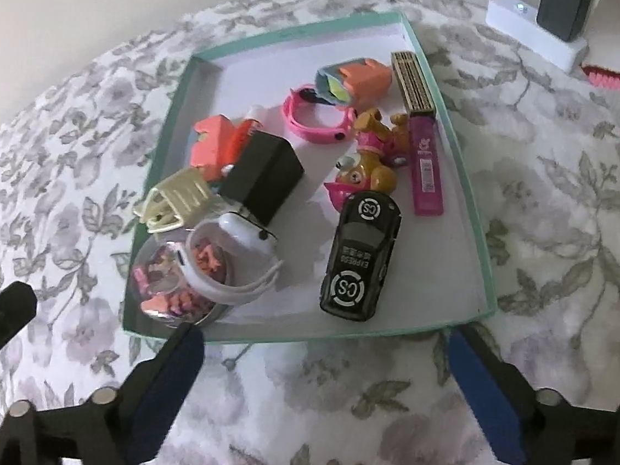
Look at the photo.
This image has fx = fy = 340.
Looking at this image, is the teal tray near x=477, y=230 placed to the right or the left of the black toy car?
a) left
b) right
b
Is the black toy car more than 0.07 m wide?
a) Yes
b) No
b
